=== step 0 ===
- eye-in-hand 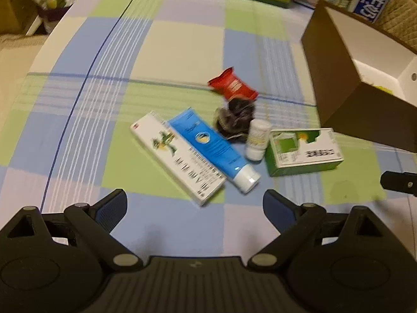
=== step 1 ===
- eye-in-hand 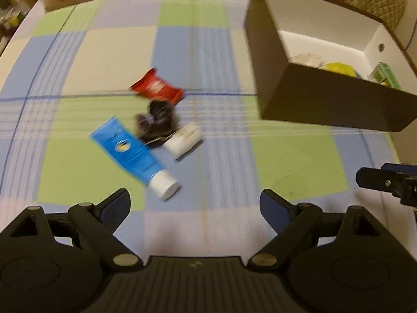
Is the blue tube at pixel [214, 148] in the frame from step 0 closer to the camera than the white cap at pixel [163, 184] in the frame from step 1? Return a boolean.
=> false
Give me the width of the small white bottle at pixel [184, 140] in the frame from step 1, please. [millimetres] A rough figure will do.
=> 29 millimeters
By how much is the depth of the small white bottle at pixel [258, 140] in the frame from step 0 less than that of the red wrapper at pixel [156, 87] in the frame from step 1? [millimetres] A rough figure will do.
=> 47 millimeters
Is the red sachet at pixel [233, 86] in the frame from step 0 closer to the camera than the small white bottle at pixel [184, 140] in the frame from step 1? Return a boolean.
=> false
